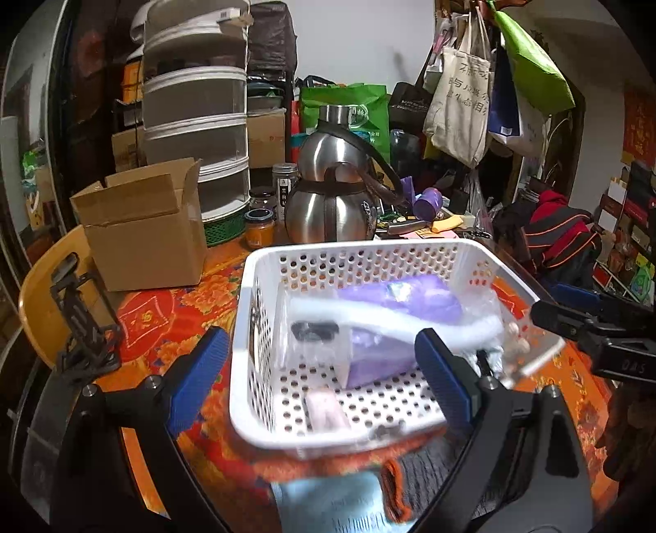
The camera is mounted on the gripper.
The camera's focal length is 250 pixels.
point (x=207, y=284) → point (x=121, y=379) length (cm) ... 22.1
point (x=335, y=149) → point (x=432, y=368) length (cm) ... 33.8
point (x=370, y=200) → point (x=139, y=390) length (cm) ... 40.3
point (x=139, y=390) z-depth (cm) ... 6.1
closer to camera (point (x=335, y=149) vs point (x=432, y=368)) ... point (x=432, y=368)
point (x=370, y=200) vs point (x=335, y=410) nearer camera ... point (x=335, y=410)
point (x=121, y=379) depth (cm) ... 22.5
